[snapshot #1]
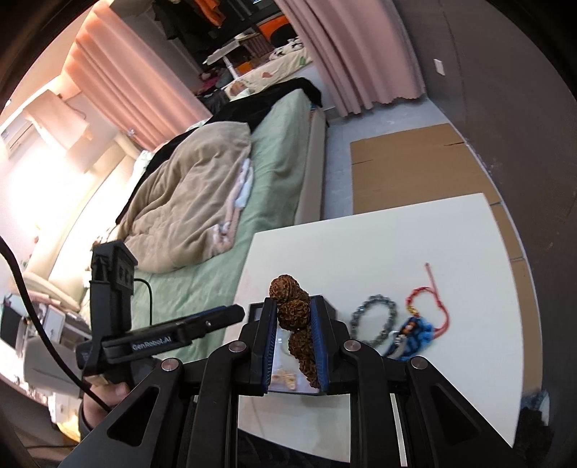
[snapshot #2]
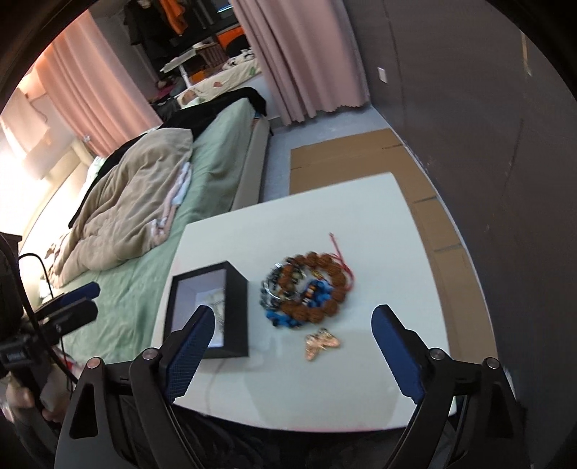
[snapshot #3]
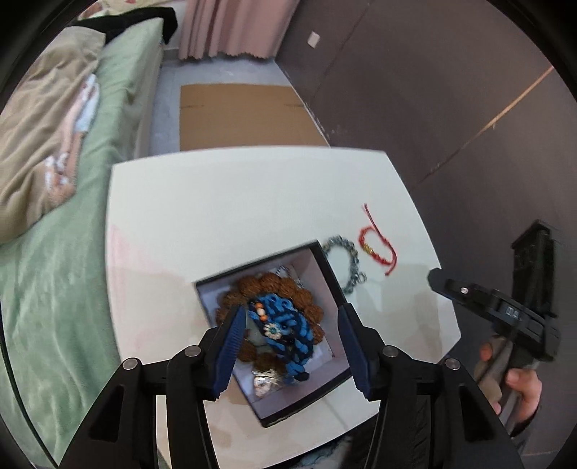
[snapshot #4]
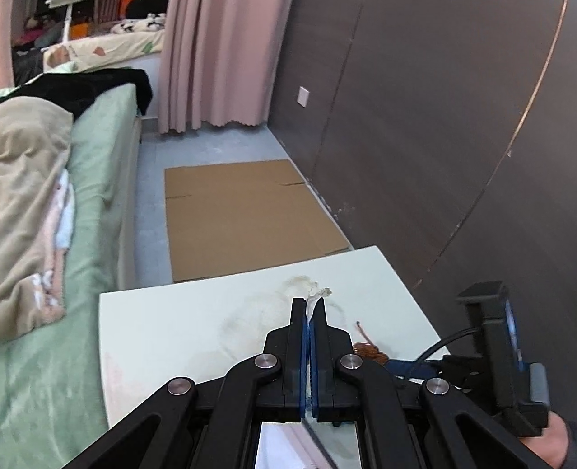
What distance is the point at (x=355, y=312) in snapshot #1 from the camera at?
I'd say 26.8cm.
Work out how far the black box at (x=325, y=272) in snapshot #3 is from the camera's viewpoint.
Roughly 18.4cm.
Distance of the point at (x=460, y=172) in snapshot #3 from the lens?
About 48.7cm from the camera.
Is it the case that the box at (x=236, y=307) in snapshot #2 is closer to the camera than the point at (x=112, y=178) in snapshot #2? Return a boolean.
true
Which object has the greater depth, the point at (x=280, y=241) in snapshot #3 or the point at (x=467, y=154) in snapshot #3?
That would be the point at (x=467, y=154) in snapshot #3.
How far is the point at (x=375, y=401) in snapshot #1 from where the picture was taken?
It's 4.9cm away.
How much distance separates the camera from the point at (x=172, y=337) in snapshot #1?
I'd estimate 14.2cm.
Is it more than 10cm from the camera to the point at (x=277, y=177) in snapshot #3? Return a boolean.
true
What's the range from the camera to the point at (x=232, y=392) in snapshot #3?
The point at (x=232, y=392) in snapshot #3 sits about 16.6cm away.
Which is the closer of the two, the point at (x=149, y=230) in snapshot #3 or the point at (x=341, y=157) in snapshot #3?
The point at (x=149, y=230) in snapshot #3 is the nearer one.
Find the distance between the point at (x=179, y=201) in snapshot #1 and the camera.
I'd say 62.9cm.
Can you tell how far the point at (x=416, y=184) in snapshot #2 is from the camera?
Approximately 86.8cm.
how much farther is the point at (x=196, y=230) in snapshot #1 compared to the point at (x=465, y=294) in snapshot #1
Roughly 30.5cm.
